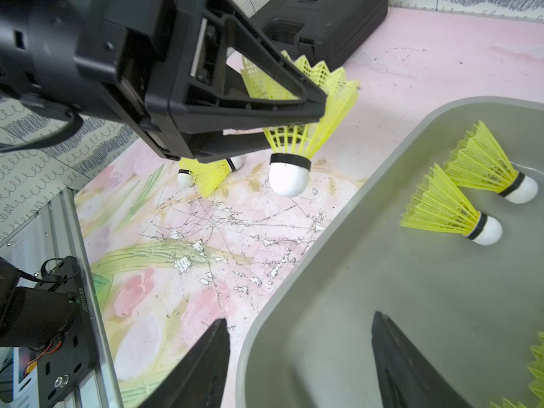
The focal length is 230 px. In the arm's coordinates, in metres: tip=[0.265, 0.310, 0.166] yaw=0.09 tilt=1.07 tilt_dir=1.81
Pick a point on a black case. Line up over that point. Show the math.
Black case: at (318, 29)
Where the gripper would land: (341, 347)
Offset right in the image: about 0.010 m (measured in the arm's xy plane; from this camera angle, the point appears left of the landing spot)
Offset up in the image: about 0.413 m
Image right, in the arm's axes = (cos(yaw), sin(yaw)) = (cos(0.09), sin(0.09)) = (0.996, 0.090)
Image up, in the arm's axes = (-sin(yaw), cos(yaw)) = (-0.090, 0.996)
Move = offset right * image right + offset up * image up = 0.010 * (0.996, 0.090) + 0.413 * (-0.090, 0.996) = (-0.027, 0.412) m
Goal = tip + move = (0.265, 0.310) + (-0.027, 0.412) = (0.238, 0.722) m
Distance to move = sqrt((-0.027)^2 + 0.412^2) = 0.413 m
Lined up before the move (within 0.02 m)? 0.413 >= 0.02, so no
